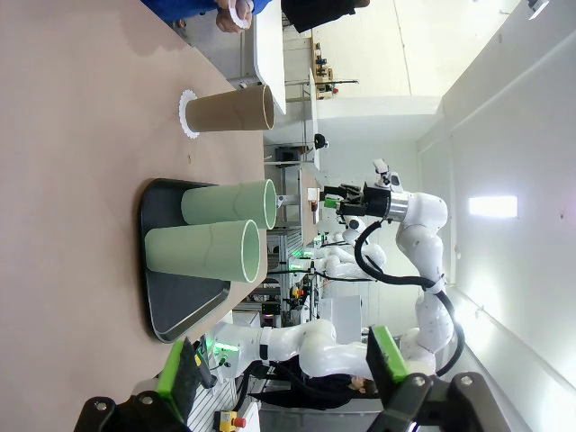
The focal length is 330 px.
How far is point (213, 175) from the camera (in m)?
0.71
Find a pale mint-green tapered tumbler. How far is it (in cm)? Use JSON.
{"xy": [220, 251], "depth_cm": 40.8}
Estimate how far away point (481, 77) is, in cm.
289.3
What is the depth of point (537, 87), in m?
1.93
